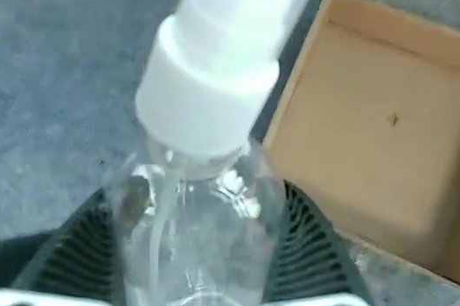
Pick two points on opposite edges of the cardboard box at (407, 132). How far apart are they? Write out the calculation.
True size ≈ 15.7 cm
Edges: (362, 240), (452, 29)
Size in pixels = √((452 - 362)² + (240 - 29)²) = 229 px
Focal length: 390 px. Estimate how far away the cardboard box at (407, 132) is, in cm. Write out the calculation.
Distance from the camera = focal length · true size / size in pixels = 390 · 15.7 / 229 = 26.7 cm
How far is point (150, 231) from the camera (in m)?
0.100
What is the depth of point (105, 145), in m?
0.313
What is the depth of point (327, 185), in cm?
28.9
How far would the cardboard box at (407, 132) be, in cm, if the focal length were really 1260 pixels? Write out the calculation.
Distance from the camera = focal length · true size / size in pixels = 1260 · 15.7 / 229 = 86.4 cm
